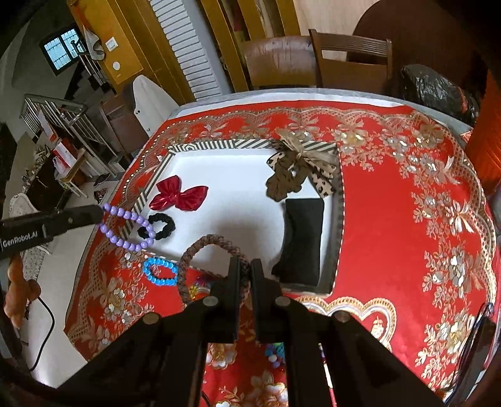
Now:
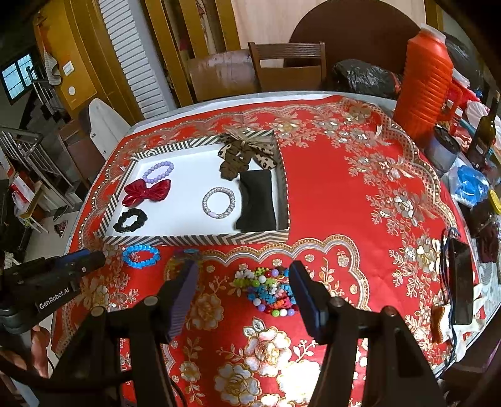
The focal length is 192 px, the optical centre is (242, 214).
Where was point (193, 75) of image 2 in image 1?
[249, 59]
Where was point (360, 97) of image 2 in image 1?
[430, 112]
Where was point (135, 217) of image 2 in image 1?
[163, 223]
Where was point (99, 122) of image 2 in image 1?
[143, 99]
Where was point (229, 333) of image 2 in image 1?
[236, 377]
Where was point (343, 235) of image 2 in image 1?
[387, 300]
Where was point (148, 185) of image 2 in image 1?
[182, 188]
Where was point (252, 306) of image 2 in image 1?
[267, 361]
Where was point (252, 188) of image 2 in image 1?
[298, 224]
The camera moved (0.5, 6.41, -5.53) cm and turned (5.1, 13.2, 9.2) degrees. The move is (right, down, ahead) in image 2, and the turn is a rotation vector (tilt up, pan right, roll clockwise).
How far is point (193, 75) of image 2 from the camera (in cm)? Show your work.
In image 1: (249, 59)
Lens distortion: too large to triangulate
Depth by eye ≈ 83.0 cm
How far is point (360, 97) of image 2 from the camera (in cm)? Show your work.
In image 1: (430, 112)
Lens distortion: too large to triangulate
Depth by eye ≈ 50.7 cm
